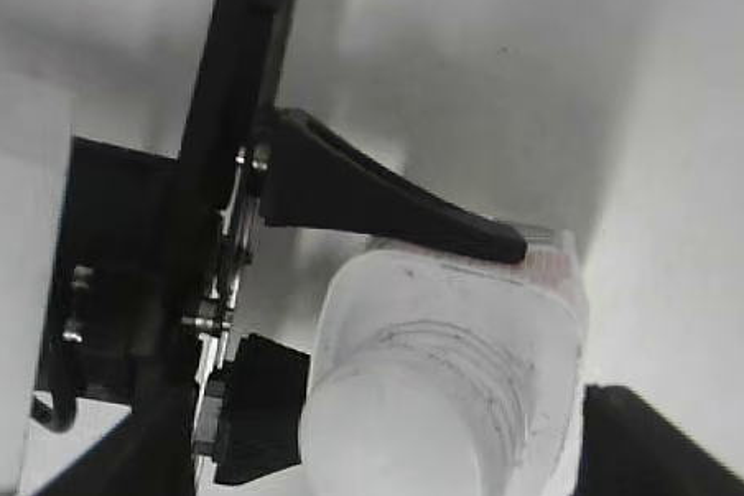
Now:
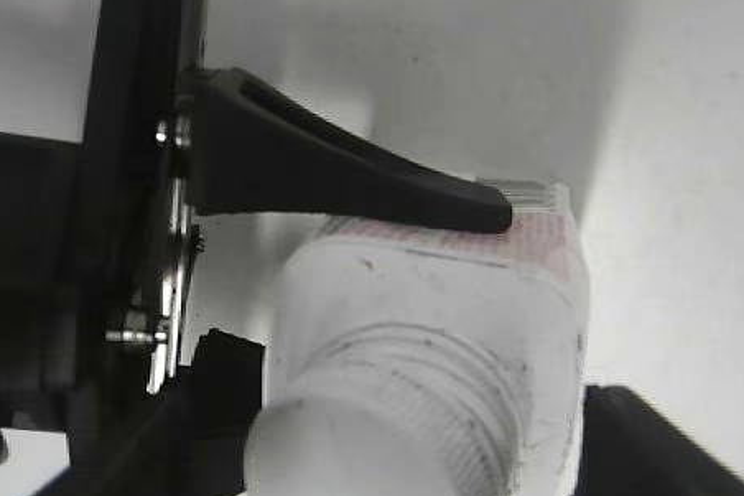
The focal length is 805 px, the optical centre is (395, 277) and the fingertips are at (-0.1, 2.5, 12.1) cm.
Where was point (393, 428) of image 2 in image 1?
[431, 395]
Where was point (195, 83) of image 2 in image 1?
[270, 118]
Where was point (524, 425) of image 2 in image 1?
[529, 414]
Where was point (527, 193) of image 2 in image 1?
[538, 235]
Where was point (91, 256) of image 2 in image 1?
[175, 252]
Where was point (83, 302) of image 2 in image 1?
[166, 289]
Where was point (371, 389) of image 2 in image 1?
[413, 365]
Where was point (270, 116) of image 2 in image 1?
[332, 148]
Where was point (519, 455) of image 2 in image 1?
[524, 437]
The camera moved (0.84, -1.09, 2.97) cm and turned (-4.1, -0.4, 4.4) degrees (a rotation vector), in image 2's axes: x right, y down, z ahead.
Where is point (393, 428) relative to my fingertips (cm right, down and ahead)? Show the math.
Same point in image 1: (431, 395)
Lens distortion: small
Without the rotation = (431, 395) rotated by (4.1, 0.4, -4.4) degrees = (443, 333)
Parallax in y = 333 - 428 = -95 px
Pixels from centre = 333 - 277 = 56 px
Depth = (focal length * move down - pixels from centre * move ahead) / parallax = (805 * (-1.09) - 56 * 2.97) / (-95) = (-877.45 - 166.32) / (-95) = -1043.77 / (-95) = 11.0 cm
Right of the camera = (x - centre x) * depth / focal length = (393 - 395) * 11.0 / 805 = 0.0 cm
Down from the camera = (y - centre y) * depth / focal length = (428 - 277) * 11.0 / 805 = 2.1 cm
Offset = (right, down, depth) - fingertips = (0.0, 2.1, 11.0) - (-0.1, 2.5, 12.1) = (0.1, -0.4, -1.1) cm
Between the fingers? yes
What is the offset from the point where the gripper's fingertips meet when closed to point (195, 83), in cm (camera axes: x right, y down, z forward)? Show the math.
Same point in image 1: (270, 118)
Lens distortion: small
Without the rotation = (270, 118) rotated by (4.1, 0.4, -4.4) degrees = (259, 68)
Parallax in x = 259 - 195 = 64 px
Pixels from centre = 259 - 395 = -136 px
Depth = (focal length * move right - pixels from centre * move ahead) / parallax = (805 * 0.84 - (-136) * 2.97) / 64 = (676.2 - (-403.92)) / 64 = 1080.12 / 64 = 16.9 cm
Right of the camera = (x - centre x) * depth / focal length = (195 - 395) * 16.9 / 805 = -4.2 cm
Down from the camera = (y - centre y) * depth / focal length = (83 - 277) * 16.9 / 805 = -4.1 cm
Offset = (right, down, depth) - fingertips = (-4.2, -4.1, 16.9) - (-0.1, 2.5, 12.1) = (-4.1, -6.6, 4.8) cm
Between the fingers? no
